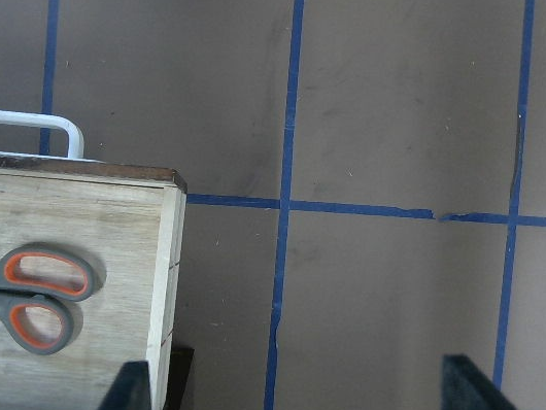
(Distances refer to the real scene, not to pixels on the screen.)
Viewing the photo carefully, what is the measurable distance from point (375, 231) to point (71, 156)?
30.5 cm

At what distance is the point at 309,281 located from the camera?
0.500m

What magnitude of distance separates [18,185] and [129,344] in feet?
0.486

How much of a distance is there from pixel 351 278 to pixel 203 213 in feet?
0.550

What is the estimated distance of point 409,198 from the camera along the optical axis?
0.502m

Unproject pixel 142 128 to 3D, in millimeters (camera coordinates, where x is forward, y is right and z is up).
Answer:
(479, -132, 78)

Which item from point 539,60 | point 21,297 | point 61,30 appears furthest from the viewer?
point 539,60

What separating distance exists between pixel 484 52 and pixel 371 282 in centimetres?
26.6

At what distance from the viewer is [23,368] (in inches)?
14.21

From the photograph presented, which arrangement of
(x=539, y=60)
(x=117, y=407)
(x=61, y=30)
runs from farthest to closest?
(x=539, y=60) > (x=61, y=30) > (x=117, y=407)

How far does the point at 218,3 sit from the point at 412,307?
0.370 meters

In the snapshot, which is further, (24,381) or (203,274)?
(203,274)

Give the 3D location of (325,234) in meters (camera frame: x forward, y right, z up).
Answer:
(0.498, 0.054, -0.030)

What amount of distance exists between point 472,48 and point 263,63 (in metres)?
0.216

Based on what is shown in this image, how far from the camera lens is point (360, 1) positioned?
0.486 metres

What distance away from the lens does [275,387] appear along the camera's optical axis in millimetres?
504

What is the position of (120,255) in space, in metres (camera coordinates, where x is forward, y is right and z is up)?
(0.372, -0.120, -0.040)

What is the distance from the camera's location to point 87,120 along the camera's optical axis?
475 mm

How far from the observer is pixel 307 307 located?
0.501 metres

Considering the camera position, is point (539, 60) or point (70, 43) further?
point (539, 60)

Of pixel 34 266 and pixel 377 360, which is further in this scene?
pixel 377 360

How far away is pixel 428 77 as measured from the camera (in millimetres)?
496

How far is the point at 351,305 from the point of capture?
50.4 cm
